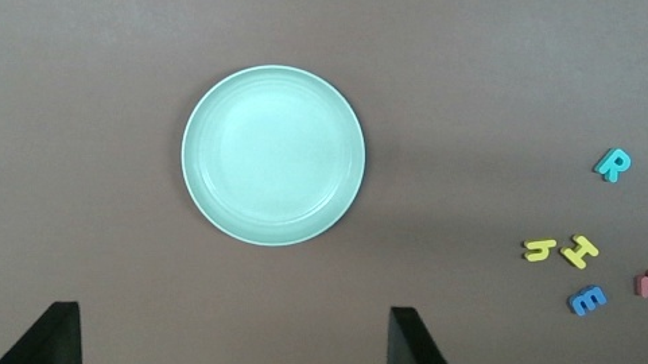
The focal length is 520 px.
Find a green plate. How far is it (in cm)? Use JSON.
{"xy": [274, 150], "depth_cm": 59.0}
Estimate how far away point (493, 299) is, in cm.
61.6
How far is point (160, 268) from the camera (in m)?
0.613
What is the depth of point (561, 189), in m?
0.599
